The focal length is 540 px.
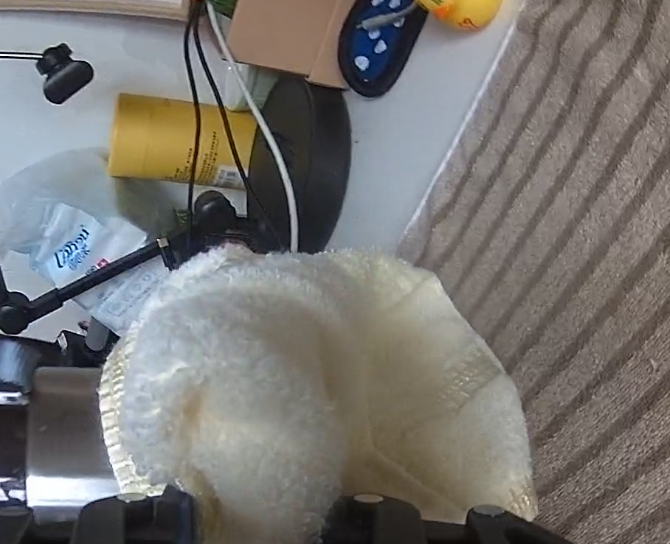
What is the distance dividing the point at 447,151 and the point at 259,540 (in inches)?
9.04

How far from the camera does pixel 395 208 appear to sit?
32.5cm

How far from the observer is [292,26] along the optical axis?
1.112 ft

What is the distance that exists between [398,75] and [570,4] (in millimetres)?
145

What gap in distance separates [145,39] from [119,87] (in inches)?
2.30

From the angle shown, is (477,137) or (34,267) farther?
(34,267)

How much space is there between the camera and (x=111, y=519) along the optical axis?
7.6 centimetres

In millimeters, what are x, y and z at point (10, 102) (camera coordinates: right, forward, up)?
(-320, 475, 186)

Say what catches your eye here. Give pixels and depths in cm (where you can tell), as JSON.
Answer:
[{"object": "cream terry cloth", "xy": [317, 382]}, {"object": "container", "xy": [0, 433], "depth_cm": 14.4}]

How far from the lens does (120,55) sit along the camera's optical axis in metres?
0.488

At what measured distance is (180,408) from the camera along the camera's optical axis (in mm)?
96

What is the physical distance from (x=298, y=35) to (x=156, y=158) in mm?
200

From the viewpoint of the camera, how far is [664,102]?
157mm

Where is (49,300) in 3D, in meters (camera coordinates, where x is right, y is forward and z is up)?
(-0.234, 0.410, -0.019)

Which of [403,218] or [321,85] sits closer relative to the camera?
[403,218]

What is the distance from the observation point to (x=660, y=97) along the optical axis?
0.159m

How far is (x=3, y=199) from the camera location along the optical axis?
17.25 inches

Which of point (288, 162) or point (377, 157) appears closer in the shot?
point (377, 157)
